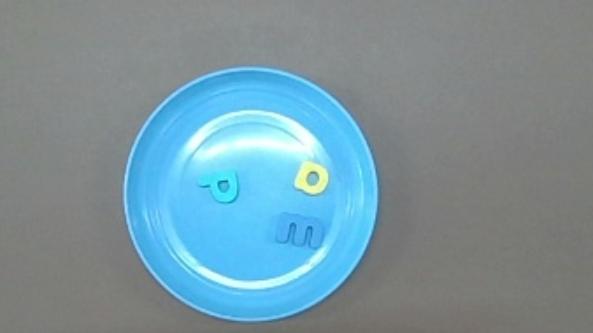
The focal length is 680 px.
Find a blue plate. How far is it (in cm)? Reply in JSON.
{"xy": [251, 179], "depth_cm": 54.7}
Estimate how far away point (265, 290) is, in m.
0.55
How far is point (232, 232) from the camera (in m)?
0.55
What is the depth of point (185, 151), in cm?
54.2
